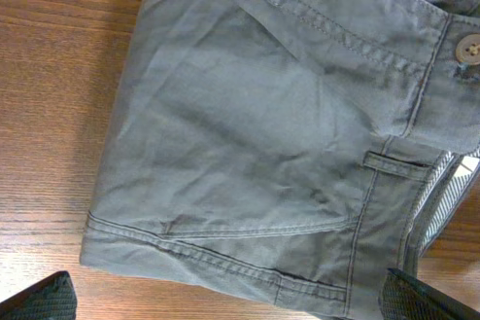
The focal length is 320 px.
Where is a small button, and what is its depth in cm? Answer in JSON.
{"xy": [472, 47], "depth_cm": 16.3}
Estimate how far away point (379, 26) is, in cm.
17.5
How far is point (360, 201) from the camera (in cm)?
23.8
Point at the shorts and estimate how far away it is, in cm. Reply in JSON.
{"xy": [269, 145], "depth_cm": 22.3}
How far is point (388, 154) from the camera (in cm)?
22.9
